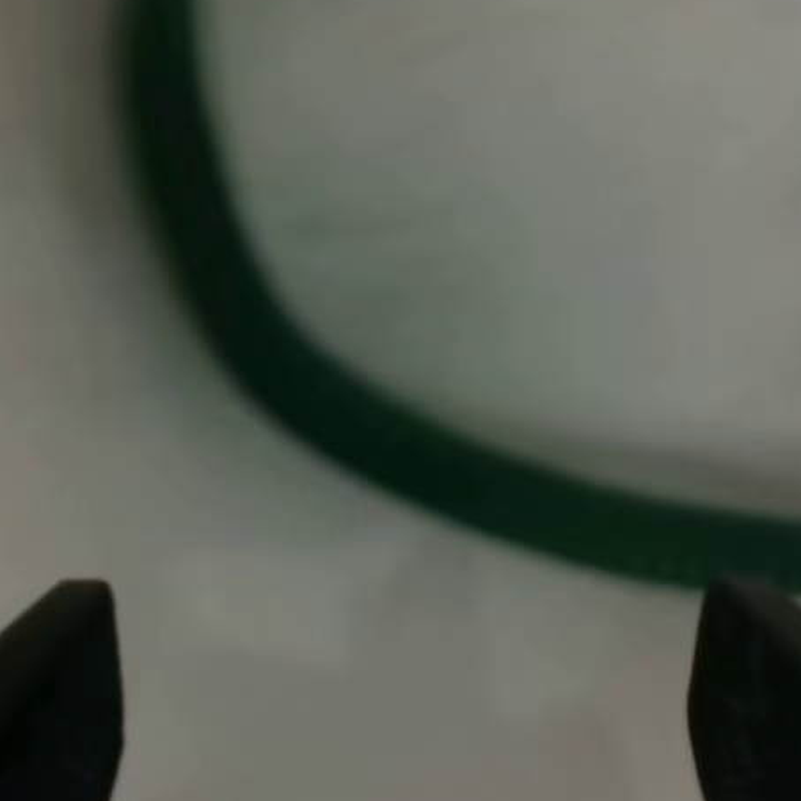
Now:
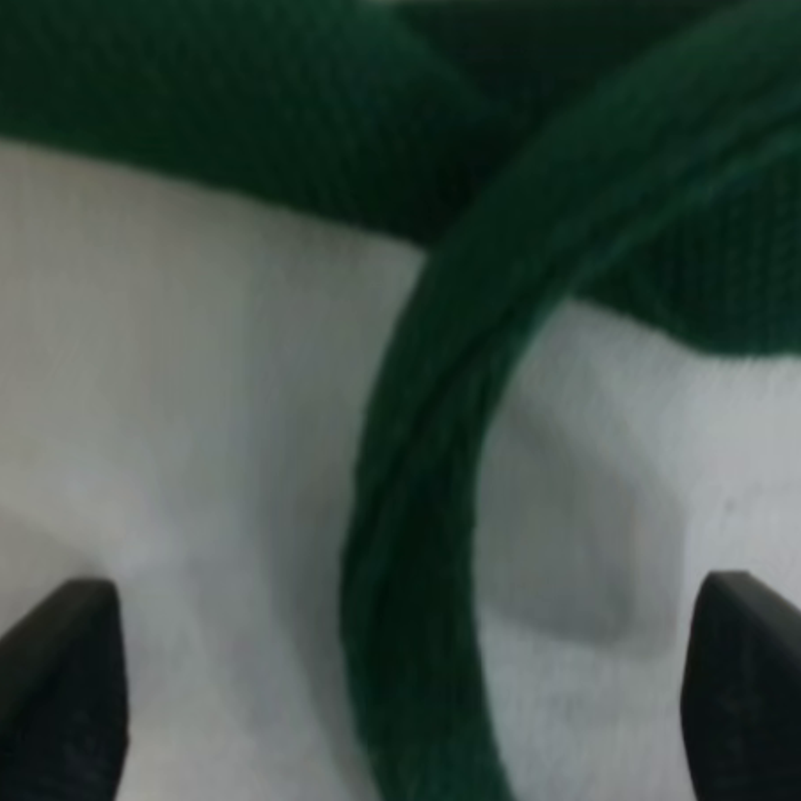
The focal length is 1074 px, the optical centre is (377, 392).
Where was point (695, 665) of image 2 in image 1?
on the gripper
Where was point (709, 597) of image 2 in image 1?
on the gripper
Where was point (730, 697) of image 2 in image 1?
on the gripper
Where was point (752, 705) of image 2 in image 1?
on the gripper
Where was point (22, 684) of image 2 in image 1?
on the gripper
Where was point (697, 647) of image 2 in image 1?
on the gripper
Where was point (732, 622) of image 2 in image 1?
on the gripper
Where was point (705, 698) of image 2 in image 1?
on the gripper
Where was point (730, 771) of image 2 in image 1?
on the gripper
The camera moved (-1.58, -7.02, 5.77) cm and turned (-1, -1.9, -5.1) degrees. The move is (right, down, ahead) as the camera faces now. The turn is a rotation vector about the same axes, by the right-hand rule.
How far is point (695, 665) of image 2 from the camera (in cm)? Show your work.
Same point in image 1: it moves with the camera, so can't triangulate
Estimated depth ≈ 12.1 cm
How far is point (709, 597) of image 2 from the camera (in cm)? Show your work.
Same point in image 1: it moves with the camera, so can't triangulate
Estimated depth ≈ 11.6 cm
